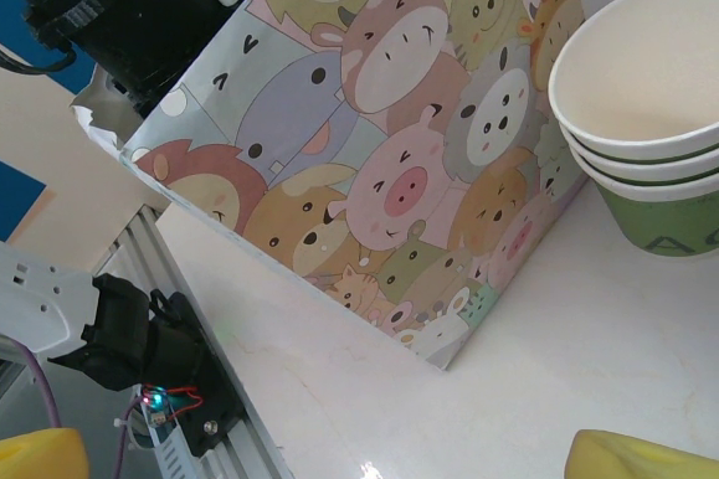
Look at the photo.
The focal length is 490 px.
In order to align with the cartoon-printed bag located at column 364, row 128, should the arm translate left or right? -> right
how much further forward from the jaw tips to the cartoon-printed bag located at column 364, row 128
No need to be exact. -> approximately 0.14 meters
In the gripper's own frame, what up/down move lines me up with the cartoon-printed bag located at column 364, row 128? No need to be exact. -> up by 0.04 meters
